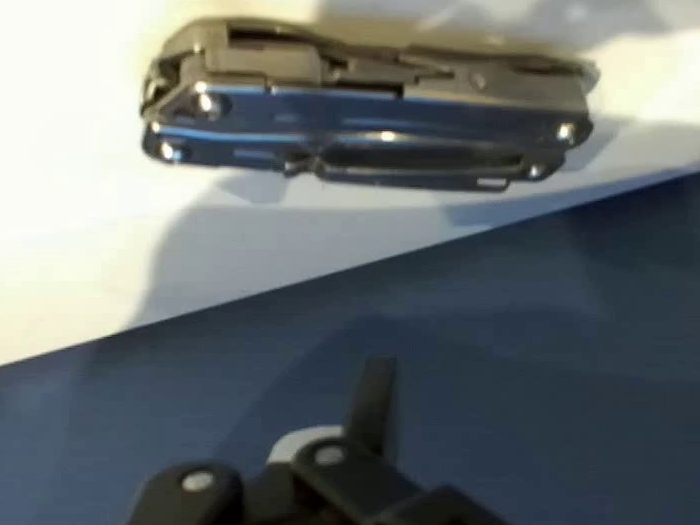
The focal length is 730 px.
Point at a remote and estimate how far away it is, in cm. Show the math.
Position in the image: (374, 120)
Edges: (143, 85), (592, 122)
Apparent size = √((592 − 143)² + (122 − 85)²) = 451 px
True size ≈ 9.6 cm
Distance from the camera = focal length × true size / apparent size = 730 × 9.6 / 451 = 15.5 cm
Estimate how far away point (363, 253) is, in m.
0.25
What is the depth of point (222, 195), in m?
0.21
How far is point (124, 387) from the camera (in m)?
0.28
